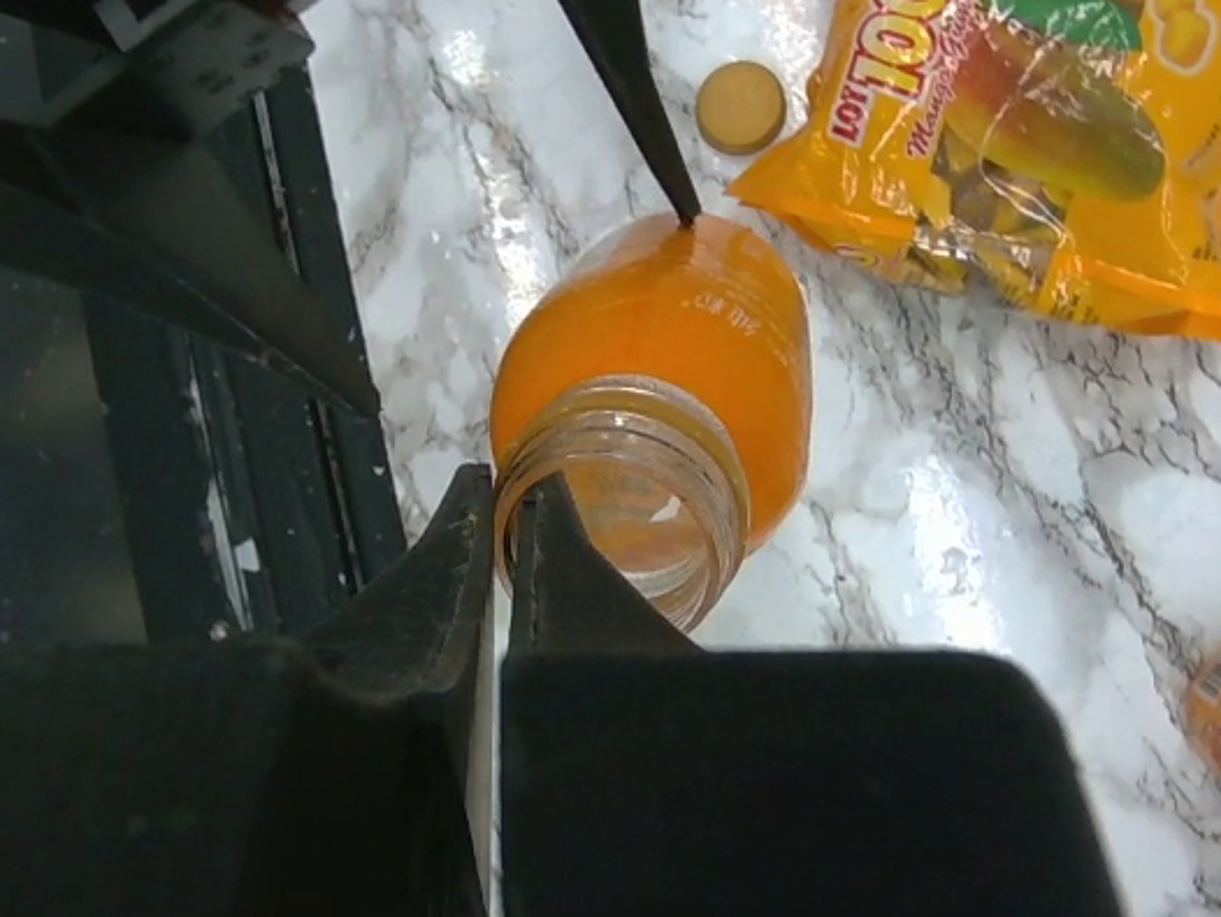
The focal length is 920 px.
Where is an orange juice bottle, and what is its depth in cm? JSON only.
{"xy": [653, 381], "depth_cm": 15.3}
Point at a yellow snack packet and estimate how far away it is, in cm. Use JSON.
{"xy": [1041, 98], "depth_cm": 31.6}
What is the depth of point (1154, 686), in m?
0.36
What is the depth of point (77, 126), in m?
0.17
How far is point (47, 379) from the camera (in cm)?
51.0
